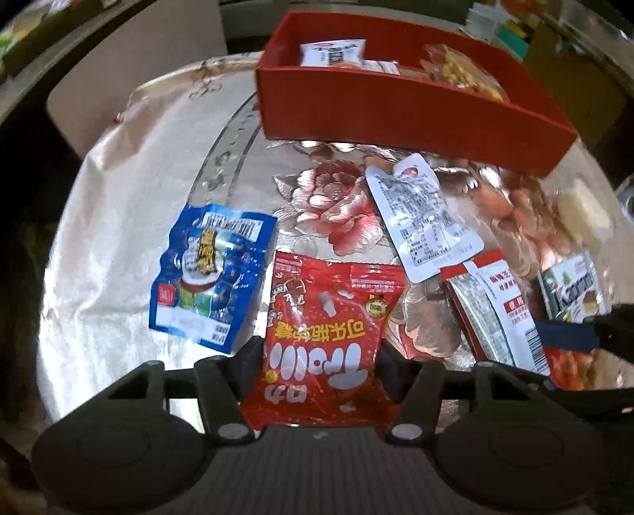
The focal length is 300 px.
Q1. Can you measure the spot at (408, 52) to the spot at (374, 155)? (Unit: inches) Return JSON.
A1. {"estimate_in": 8}

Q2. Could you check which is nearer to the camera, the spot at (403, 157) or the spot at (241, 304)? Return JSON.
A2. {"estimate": "spot at (241, 304)"}

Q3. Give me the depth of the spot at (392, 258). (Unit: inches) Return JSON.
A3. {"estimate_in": 7}

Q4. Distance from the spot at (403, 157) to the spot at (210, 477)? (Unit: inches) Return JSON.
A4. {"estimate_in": 9}

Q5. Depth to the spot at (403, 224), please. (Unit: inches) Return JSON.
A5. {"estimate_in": 7}

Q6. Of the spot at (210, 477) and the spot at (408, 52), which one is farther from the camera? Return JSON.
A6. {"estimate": "spot at (408, 52)"}

